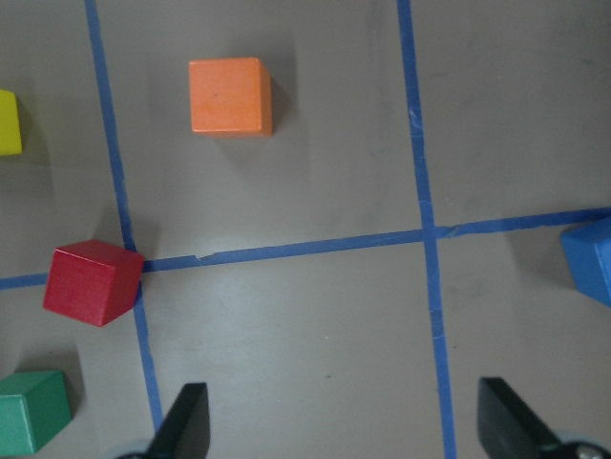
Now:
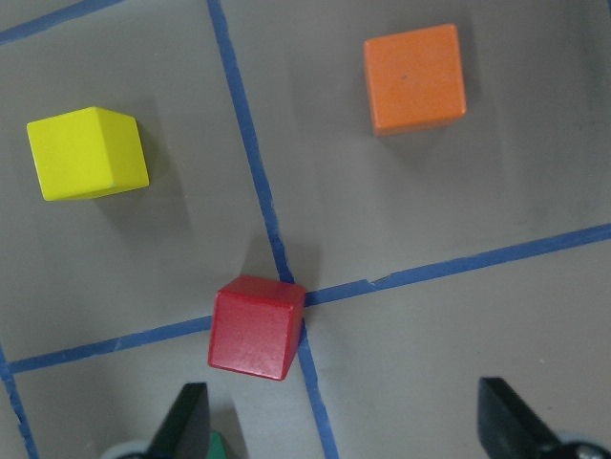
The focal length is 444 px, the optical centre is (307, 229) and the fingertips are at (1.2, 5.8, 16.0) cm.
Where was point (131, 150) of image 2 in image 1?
[8, 121]
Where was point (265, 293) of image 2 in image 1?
[97, 253]
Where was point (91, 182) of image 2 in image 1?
out of view
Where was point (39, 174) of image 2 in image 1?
out of view
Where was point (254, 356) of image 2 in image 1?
[81, 305]
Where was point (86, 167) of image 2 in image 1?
out of view
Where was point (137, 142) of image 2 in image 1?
[15, 114]
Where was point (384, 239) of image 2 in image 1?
[211, 224]
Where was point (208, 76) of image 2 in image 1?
[80, 67]
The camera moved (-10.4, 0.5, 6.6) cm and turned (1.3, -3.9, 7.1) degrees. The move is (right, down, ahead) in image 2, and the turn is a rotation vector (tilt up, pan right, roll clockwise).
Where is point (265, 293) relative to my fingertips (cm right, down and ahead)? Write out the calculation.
In image 1: (97, 253)
Lens distortion: small
Without the rotation = (97, 253) rotated by (-1.3, 3.9, -7.1) degrees = (137, 286)
Shift in x = 137 − 265 = -128 px
Pixels from centre = 137 − 307 = -170 px
Depth = (focal length × move right − pixels from centre × move ahead) / shift = (444 × (-10.4) − (-170) × 6.6) / (-128) = (-4617.6 − (-1122)) / (-128) = -3495.6 / (-128) = 27.3 cm
Right of the camera = (x − centre x) × depth / focal length = (265 − 307) × 27.3 / 444 = -2.6 cm
Down from the camera = (y − centre y) × depth / focal length = (293 − 229) × 27.3 / 444 = 3.9 cm
From the fingertips = (right, down, depth) − fingertips = (-2.6, 3.9, 27.3) − (1.2, 5.8, 16.0) = (-3.8, -1.9, 11.3) cm
Would the fingertips close on that exact spot? no
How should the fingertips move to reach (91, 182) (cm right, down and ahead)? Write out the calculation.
In image 1: out of view, so can't triangulate
Depth ≈ 26.9 cm
Right of the camera = (x − centre x) × depth / focal length = (91 − 307) × 26.9 / 444 = -13.1 cm
Down from the camera = (y − centre y) × depth / focal length = (182 − 229) × 26.9 / 444 = -2.8 cm
From the fingertips = (right, down, depth) − fingertips = (-13.1, -2.8, 26.9) − (1.2, 5.8, 16.0) = (-14.3, -8.6, 10.9) cm
Would the fingertips close on that exact spot? no
